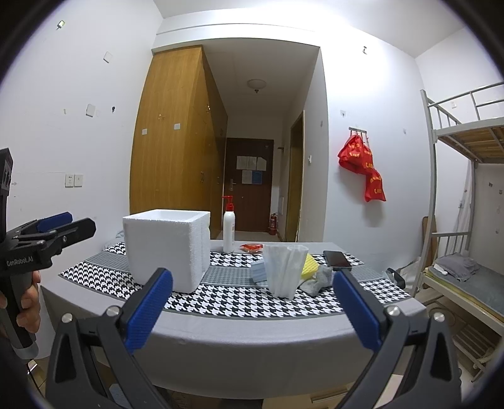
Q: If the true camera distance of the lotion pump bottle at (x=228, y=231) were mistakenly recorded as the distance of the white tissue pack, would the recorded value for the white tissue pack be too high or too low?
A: too high
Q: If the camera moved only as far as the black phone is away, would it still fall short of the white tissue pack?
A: no
